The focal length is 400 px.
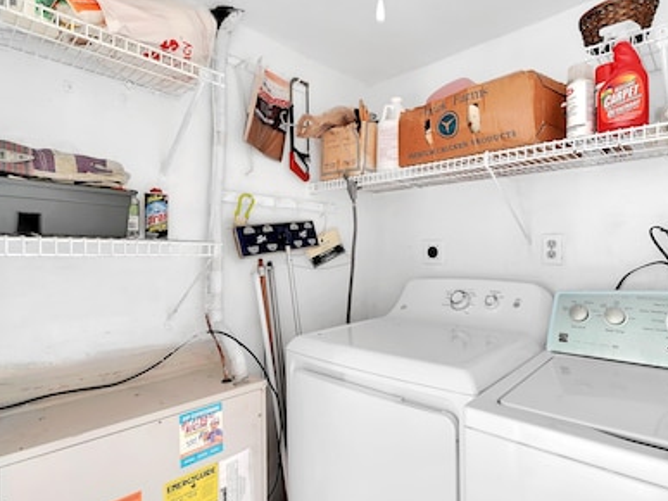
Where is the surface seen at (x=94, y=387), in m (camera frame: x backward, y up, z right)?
(-1.45, -0.45, -0.77)

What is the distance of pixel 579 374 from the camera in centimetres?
107

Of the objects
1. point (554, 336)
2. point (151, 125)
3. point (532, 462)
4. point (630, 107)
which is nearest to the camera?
point (532, 462)

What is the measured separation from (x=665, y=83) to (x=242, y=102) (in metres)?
1.63

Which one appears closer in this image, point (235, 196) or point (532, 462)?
point (532, 462)

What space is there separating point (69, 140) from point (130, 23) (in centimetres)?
45

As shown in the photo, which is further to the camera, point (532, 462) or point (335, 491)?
point (335, 491)

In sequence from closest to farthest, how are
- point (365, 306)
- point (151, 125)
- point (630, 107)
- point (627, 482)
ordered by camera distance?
1. point (627, 482)
2. point (630, 107)
3. point (151, 125)
4. point (365, 306)

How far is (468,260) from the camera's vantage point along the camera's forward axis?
189 cm

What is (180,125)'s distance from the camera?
1634mm

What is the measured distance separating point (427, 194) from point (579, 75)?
3.22 ft

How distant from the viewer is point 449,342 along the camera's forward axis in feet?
4.36

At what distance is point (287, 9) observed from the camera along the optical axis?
169cm

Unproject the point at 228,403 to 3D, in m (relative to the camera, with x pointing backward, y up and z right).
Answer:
(-1.39, -0.50, -0.33)

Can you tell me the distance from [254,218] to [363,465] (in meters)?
1.12

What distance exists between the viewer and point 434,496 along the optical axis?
1.04 m

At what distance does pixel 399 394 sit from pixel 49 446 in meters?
0.88

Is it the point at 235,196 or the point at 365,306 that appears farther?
the point at 365,306

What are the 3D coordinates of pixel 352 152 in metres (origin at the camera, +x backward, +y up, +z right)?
(-1.77, 0.44, 0.10)

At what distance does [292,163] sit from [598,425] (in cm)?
163

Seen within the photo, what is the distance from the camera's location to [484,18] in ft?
5.35

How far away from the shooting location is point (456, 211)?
1.95 meters

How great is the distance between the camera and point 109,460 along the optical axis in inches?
46.0
